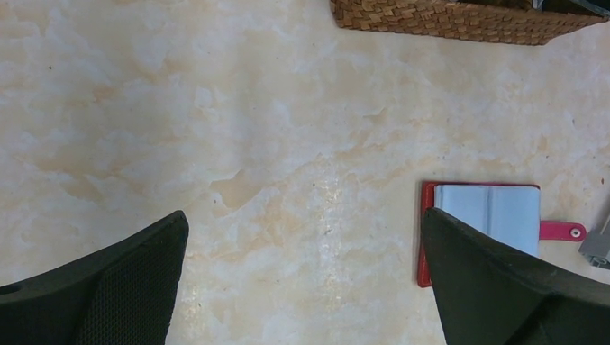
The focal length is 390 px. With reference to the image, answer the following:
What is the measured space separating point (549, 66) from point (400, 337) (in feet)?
1.13

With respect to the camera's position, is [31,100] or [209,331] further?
[209,331]

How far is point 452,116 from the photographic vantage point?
39.6 cm

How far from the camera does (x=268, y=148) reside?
33.3cm

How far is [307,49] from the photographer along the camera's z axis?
1.123 ft

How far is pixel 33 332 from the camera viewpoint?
0.07 metres

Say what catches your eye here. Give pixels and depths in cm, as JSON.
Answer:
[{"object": "card holder", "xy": [496, 208], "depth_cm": 40.4}]

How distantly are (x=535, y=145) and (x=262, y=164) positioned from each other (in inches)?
12.40

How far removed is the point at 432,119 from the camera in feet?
1.27

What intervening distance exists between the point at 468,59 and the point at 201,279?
0.34 metres

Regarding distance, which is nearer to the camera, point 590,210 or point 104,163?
point 104,163

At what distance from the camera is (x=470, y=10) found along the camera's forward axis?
31.5 centimetres

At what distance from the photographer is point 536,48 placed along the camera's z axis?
43.3 cm

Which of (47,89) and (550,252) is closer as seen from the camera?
(47,89)

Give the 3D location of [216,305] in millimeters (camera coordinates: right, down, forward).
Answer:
(-73, 110, 321)

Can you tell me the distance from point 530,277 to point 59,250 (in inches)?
11.98

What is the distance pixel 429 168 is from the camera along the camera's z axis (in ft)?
1.27

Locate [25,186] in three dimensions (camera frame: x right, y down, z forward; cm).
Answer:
(-19.8, 1.0, 27.5)
